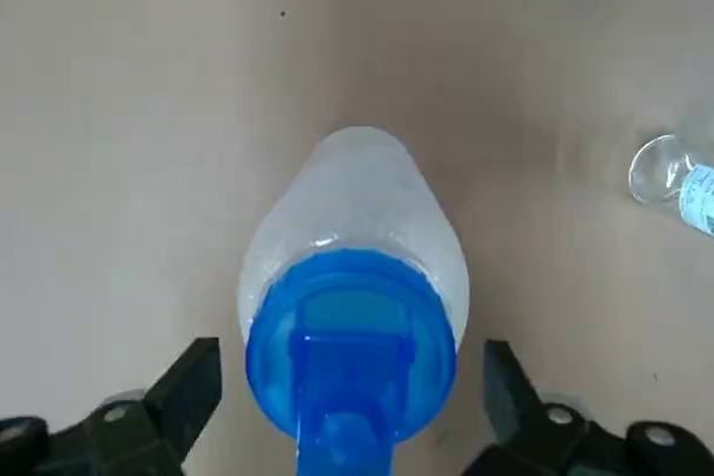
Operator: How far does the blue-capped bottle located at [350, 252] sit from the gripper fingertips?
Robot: 4 centimeters
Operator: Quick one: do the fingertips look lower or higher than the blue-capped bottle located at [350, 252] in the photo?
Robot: lower
